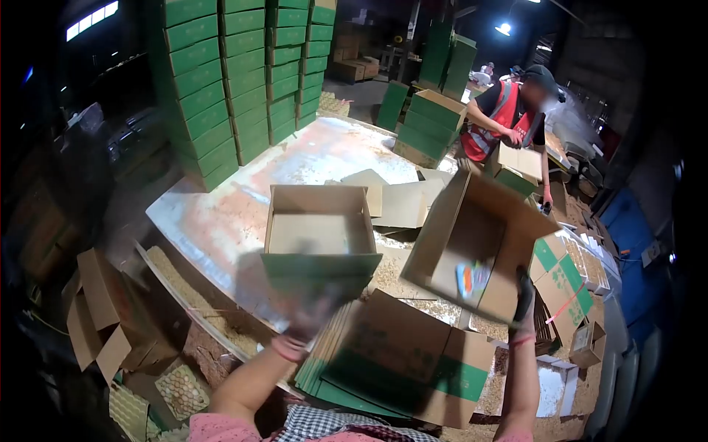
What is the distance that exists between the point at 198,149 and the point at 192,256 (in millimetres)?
395

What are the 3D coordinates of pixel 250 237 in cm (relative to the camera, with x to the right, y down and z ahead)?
(-32.4, 6.9, 73.9)

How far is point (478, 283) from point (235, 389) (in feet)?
1.484

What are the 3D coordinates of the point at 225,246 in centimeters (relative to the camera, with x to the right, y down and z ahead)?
(-41.1, 9.9, 70.2)

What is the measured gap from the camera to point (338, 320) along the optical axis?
54.3 centimetres

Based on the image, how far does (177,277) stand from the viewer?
71.5 cm

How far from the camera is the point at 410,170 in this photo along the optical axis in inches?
43.26

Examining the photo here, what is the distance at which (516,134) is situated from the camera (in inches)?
31.58

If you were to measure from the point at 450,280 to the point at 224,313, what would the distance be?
729mm

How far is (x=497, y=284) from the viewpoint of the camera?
334 mm

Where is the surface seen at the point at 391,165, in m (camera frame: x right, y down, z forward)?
(0.236, -0.264, 1.106)

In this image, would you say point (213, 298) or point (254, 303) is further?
point (213, 298)

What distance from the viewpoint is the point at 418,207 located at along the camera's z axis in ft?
2.586

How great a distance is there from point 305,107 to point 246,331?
1113 mm

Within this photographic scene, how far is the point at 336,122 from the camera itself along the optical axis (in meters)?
1.340

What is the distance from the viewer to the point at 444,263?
0.361 meters

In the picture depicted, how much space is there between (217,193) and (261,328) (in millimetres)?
575

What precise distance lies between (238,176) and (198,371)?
1.191m

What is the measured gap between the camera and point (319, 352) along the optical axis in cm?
49.4
